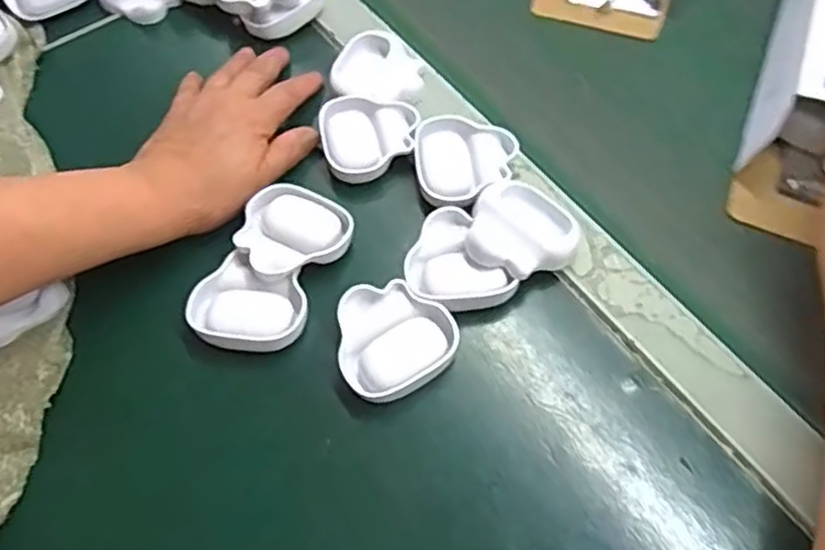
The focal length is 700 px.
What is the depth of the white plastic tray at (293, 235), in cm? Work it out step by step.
Edge pixels: (233, 234), (353, 234)
Physical size ≈ 6.9 cm
Apparent size = 353 − 233 = 120 px
Distance from the camera = focal length × physical size / apparent size = 700 × 6.9 / 120 = 40.2 cm
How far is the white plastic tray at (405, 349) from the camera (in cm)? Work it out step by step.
Edge pixels: (398, 278), (398, 400)
Physical size ≈ 6.5 cm
Apparent size = 400 − 278 = 122 px
Distance from the camera = focal length × physical size / apparent size = 700 × 6.5 / 122 = 37.3 cm
